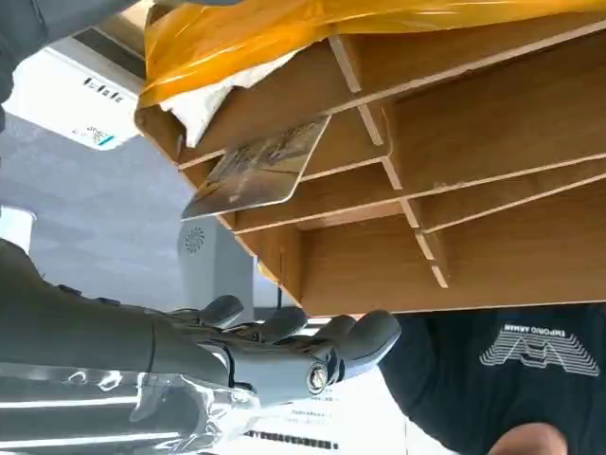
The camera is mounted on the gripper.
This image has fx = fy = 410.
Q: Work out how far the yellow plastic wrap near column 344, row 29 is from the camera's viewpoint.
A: 0.140 metres
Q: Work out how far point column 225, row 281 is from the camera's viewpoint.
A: 1.383 metres
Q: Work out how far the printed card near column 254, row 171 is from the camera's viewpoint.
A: 0.160 metres
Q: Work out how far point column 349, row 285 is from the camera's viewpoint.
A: 0.272 metres
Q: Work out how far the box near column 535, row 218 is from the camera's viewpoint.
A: 0.233 metres
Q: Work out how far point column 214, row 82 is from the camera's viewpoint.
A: 0.166 metres
